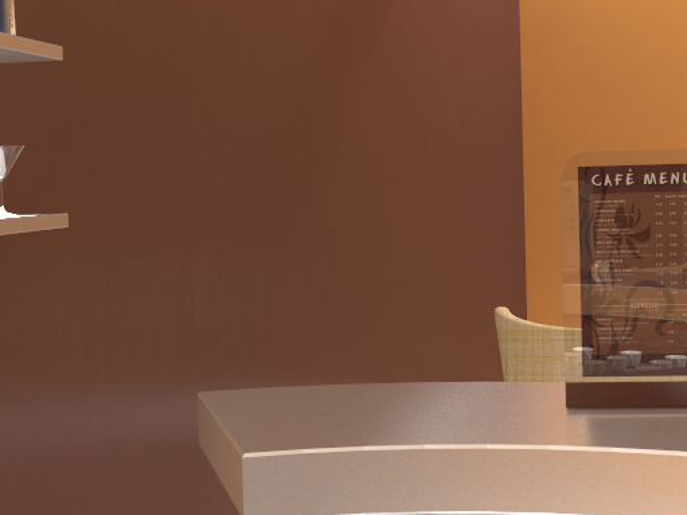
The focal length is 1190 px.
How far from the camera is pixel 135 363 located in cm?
393

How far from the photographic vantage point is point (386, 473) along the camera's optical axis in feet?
5.63

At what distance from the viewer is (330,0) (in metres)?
5.23

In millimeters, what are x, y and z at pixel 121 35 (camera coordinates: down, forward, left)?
(-721, 3834, 721)

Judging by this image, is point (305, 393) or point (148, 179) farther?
point (148, 179)

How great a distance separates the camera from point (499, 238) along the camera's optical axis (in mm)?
6673

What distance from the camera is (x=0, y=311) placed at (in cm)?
317

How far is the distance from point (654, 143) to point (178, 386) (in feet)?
11.0

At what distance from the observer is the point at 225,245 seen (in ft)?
14.8

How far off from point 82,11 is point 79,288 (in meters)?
0.85

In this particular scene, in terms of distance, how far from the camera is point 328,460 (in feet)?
5.60

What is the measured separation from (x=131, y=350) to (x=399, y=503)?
232 cm

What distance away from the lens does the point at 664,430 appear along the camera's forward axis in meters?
1.77

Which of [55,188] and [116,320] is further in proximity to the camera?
[116,320]

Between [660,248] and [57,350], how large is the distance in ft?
6.76

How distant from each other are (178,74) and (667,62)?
319cm

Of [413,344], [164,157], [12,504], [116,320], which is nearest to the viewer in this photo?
[12,504]

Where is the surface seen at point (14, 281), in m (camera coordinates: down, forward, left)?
(0.07, 3.24, 0.90)

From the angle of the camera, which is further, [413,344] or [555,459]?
[413,344]

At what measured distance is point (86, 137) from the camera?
3631 mm

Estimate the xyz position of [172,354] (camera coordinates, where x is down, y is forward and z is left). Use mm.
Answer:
(337, 4163, 596)

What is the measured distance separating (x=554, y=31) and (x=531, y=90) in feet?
1.17

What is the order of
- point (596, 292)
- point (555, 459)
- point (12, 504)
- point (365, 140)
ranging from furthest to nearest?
point (365, 140) > point (12, 504) > point (596, 292) > point (555, 459)
